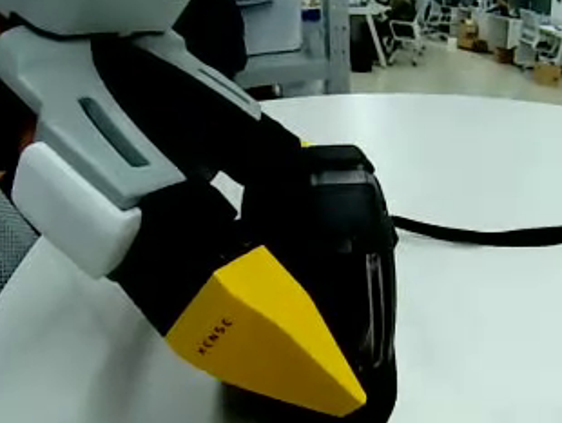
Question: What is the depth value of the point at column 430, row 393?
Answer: Maybe 12.9 cm.

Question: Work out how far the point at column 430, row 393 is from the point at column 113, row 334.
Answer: About 15.2 cm.

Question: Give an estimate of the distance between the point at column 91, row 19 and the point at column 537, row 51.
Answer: Roughly 471.5 cm.

